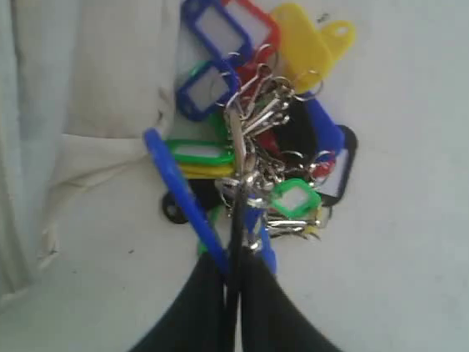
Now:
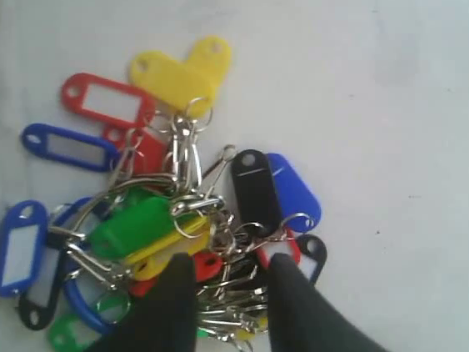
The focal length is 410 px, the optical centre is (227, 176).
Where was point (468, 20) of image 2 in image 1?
out of view
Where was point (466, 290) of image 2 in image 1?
out of view
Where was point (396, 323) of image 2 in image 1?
out of view
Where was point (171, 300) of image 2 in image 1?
on the gripper
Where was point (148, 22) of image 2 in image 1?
out of view
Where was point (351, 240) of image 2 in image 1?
[459, 191]
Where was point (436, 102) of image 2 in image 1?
out of view
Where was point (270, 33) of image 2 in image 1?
out of view
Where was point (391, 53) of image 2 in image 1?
out of view
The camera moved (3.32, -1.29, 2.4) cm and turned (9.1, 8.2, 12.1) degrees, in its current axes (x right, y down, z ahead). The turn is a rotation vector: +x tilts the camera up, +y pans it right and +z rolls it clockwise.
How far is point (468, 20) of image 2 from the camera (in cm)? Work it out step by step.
Match in image 1: out of view, so can't triangulate
Depth: about 23.8 cm
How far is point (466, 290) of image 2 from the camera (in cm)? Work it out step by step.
Match in image 1: out of view, so can't triangulate
Depth: about 24.6 cm
